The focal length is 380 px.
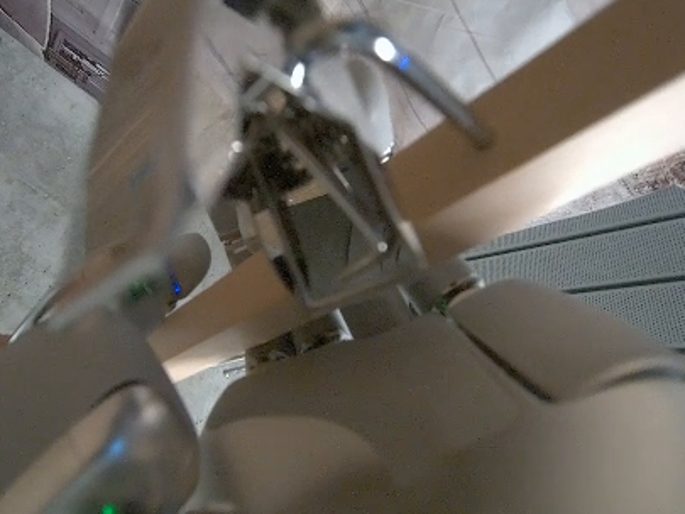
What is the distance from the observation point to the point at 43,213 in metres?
0.658

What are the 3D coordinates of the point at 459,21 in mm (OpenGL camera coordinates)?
(121, 235, -430)

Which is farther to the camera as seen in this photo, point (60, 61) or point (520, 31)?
point (60, 61)

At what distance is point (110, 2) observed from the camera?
544mm

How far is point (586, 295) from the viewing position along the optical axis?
52.75 inches

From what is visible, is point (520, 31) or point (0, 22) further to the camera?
point (0, 22)

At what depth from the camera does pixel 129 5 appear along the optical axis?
0.544 m

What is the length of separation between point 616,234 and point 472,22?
1217mm

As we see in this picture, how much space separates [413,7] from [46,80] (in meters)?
0.758

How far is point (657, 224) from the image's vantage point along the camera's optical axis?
133.7cm

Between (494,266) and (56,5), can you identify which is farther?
(494,266)

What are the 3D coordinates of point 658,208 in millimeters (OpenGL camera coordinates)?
(960, 141, -1357)

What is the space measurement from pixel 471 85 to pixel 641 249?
3.724ft

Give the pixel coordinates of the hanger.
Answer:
(542, 97)

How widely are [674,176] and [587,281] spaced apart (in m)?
0.854

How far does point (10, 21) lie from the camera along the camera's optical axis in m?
0.560

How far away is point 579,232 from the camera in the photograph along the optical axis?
1.463 m

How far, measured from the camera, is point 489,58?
0.449m
